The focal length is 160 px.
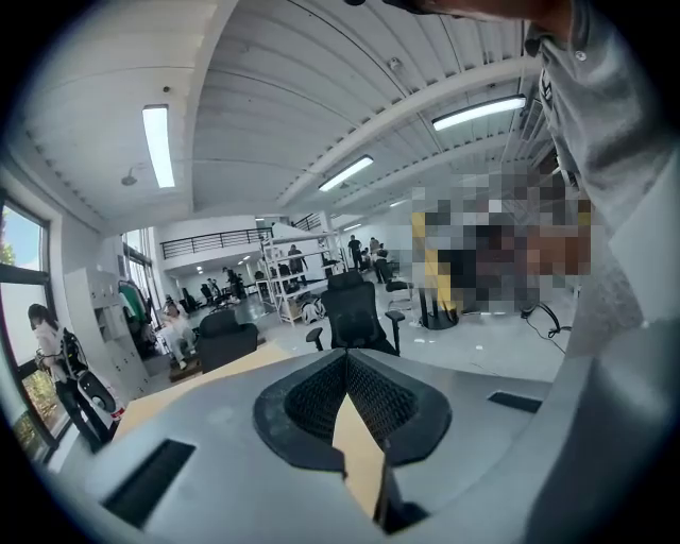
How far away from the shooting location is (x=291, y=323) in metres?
3.182

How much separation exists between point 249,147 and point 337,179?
1476 millimetres

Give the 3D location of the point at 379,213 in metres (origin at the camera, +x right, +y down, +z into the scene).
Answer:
(1.158, -1.889, 4.975)

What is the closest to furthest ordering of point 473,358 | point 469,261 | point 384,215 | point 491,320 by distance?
1. point 469,261
2. point 473,358
3. point 491,320
4. point 384,215

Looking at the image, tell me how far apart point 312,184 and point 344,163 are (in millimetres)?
907

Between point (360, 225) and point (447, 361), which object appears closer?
point (447, 361)

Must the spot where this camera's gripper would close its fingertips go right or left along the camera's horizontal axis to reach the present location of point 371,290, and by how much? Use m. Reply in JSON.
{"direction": "right", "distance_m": 0.252}

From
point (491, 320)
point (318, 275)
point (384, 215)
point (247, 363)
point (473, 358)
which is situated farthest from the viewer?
point (318, 275)

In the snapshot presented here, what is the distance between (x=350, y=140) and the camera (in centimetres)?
194.8

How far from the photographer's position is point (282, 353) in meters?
0.837

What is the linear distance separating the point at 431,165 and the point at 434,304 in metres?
3.019

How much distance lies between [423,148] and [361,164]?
57.92 inches

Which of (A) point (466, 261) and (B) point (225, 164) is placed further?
(B) point (225, 164)

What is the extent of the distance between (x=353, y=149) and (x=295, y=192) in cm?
158.1

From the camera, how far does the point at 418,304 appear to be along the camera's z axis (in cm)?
285.6

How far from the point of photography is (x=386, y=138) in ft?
6.961

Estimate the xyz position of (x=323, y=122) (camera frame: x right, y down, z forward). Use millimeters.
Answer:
(-258, -1871, 1588)

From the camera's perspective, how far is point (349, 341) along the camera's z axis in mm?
1404

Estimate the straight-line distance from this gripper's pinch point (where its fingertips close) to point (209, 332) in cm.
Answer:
132.1

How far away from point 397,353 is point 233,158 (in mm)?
2966

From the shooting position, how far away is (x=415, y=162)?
3028 millimetres

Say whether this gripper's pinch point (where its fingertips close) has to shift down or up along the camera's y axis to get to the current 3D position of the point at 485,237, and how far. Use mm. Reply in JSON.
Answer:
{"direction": "up", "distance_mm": 100}

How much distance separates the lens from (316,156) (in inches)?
90.92

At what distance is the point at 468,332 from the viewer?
5.368 feet

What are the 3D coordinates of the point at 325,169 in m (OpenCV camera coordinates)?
(-0.315, -1.746, 2.478)

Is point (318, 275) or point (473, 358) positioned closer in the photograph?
point (473, 358)

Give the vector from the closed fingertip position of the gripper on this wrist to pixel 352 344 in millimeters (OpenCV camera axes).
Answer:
(68, 628, 1299)
